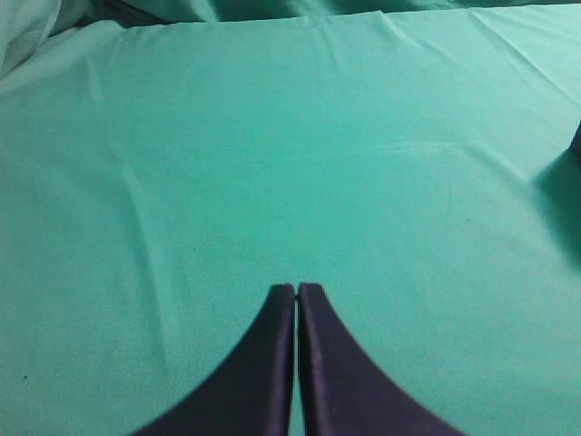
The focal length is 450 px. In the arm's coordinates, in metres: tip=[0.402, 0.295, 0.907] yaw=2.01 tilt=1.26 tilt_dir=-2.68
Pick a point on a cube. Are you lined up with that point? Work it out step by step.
Cube: at (576, 144)
Going straight down, the gripper lands: below the picture
Error right in the picture ≈ 0.222 m
Error up in the picture ≈ 0.244 m
Picture right, in the arm's axes = (cos(yaw), sin(yaw)) = (cos(2.01), sin(2.01)) = (-0.425, 0.905)
Picture up, in the arm's axes = (-sin(yaw), cos(yaw)) = (-0.905, -0.425)
Move = error right * picture right + error up * picture up = 0.222 * (-0.425, 0.905) + 0.244 * (-0.905, -0.425) = (-0.315, 0.097) m
Target = tip + move = (0.402, 0.295) + (-0.315, 0.097) = (0.087, 0.392) m
Distance to move = sqrt((-0.315)^2 + 0.097^2) = 0.330 m
Lined up (within 0.02 m)? 0.330 >= 0.02, so no
